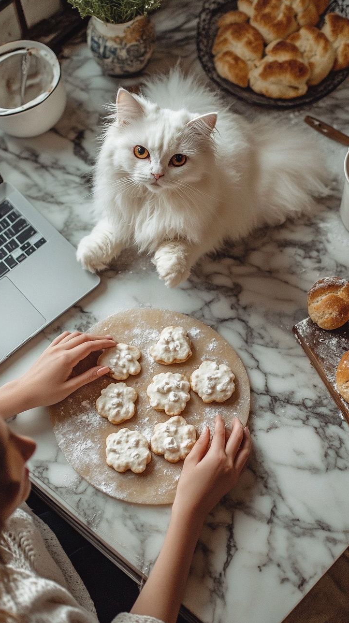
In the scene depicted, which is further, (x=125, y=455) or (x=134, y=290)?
(x=134, y=290)

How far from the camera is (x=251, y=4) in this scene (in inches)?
45.0

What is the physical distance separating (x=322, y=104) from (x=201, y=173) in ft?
1.67

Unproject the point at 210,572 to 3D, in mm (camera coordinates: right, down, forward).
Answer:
(60, 431, 811)

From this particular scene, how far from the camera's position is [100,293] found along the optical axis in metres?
1.00

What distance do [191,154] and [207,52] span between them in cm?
48

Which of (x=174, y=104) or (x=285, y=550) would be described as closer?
(x=285, y=550)

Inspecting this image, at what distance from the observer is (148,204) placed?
3.04 feet

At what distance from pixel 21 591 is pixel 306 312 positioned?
70 cm

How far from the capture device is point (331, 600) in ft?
4.22

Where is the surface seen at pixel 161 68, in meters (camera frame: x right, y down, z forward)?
(-0.03, -0.61, 1.19)

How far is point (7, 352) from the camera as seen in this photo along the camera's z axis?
3.05 ft

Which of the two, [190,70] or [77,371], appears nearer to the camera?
[77,371]

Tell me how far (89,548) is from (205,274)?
586 mm

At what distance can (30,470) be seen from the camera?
2.81 feet

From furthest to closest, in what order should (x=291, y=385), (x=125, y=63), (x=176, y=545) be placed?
(x=125, y=63), (x=291, y=385), (x=176, y=545)

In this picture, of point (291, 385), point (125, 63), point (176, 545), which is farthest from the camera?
point (125, 63)

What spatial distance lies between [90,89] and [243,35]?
1.26ft

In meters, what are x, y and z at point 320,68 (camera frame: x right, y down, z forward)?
(0.33, -0.55, 1.09)

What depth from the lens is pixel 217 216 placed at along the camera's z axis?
38.2 inches

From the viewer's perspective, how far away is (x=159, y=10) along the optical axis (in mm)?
1266

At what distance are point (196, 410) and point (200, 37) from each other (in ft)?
2.89

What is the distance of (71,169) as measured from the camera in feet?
3.64
